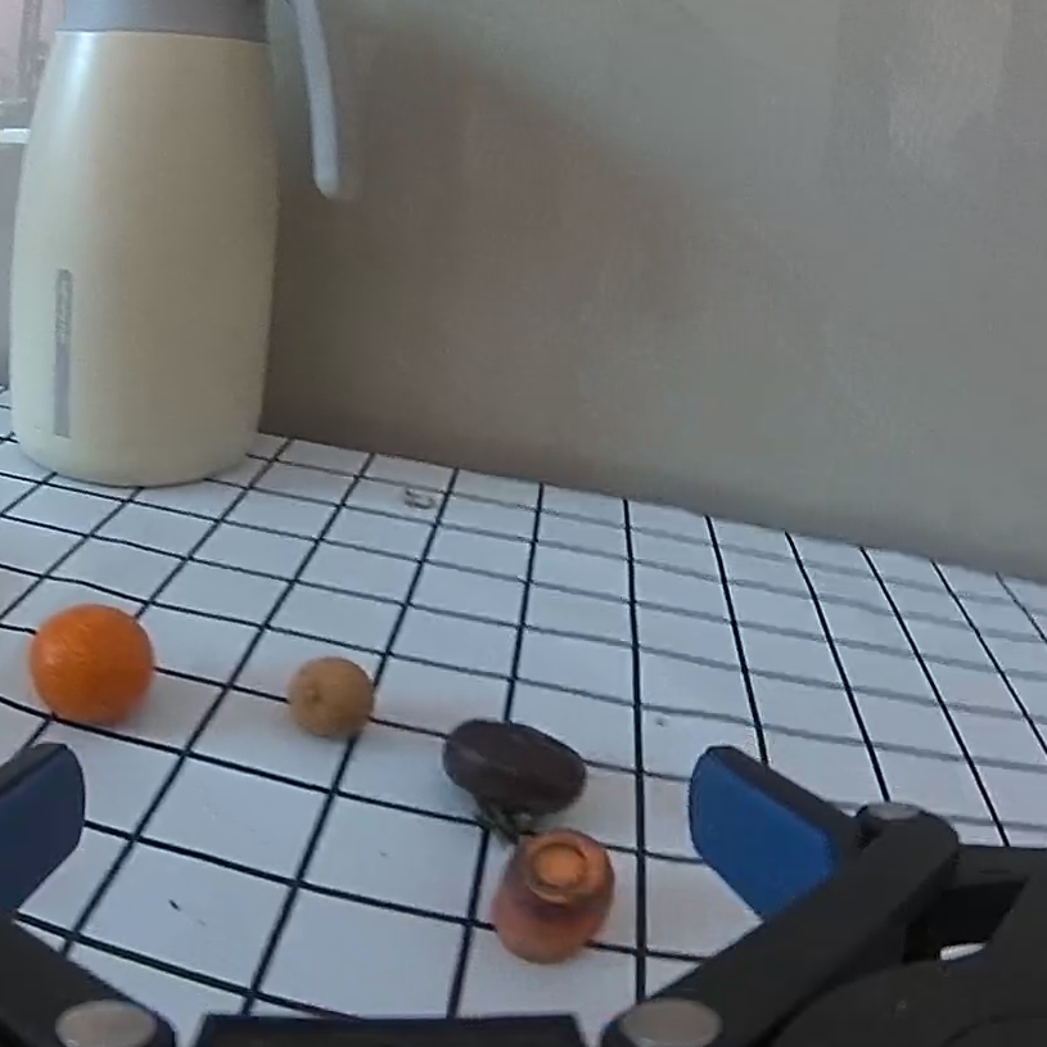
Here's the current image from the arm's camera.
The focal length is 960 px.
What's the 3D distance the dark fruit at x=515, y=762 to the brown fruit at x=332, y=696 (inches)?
2.5 inches
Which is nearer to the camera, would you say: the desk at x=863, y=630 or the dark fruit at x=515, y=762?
The dark fruit
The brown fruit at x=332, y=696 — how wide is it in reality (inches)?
1.1 inches
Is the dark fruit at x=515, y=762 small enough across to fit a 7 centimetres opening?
Yes
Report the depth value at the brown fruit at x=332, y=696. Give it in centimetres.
29.8 centimetres
